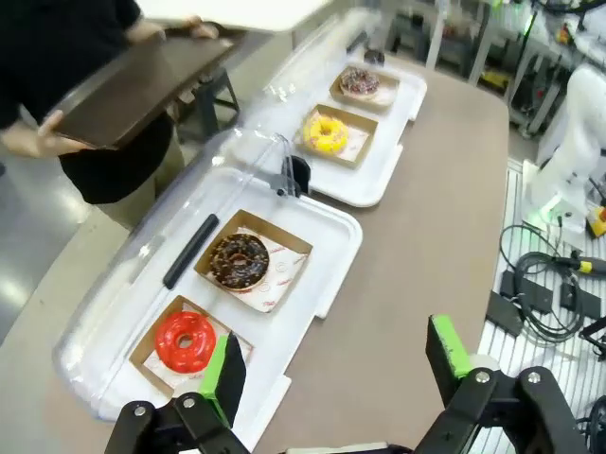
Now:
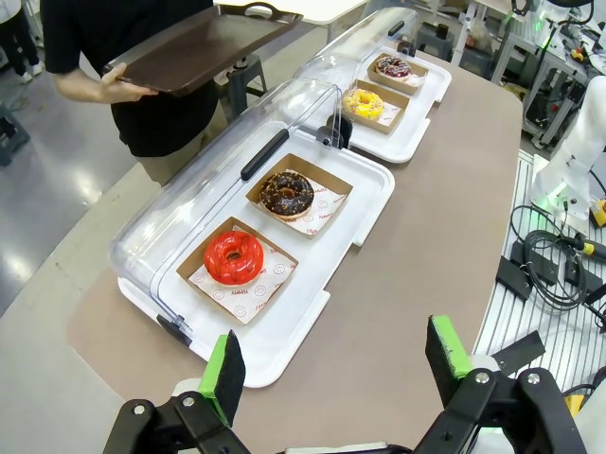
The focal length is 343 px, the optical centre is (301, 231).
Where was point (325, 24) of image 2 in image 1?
[286, 32]
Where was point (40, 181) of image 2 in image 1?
[17, 215]
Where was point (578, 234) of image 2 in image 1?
[574, 251]
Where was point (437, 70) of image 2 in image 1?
[411, 79]
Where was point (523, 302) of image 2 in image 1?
[514, 338]
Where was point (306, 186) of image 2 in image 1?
[259, 251]
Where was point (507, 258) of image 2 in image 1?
[497, 292]
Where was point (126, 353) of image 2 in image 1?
[94, 439]
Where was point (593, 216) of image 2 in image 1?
[589, 226]
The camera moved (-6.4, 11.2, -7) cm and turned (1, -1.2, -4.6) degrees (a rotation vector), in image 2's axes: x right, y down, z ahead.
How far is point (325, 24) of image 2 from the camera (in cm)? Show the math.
Match in image 1: (286, 32)
Lens distortion: too large to triangulate
Depth by eye: about 111.2 cm
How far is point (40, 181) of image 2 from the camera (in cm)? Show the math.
Match in image 1: (17, 215)
Lens distortion: too large to triangulate
Depth by eye: about 176.1 cm
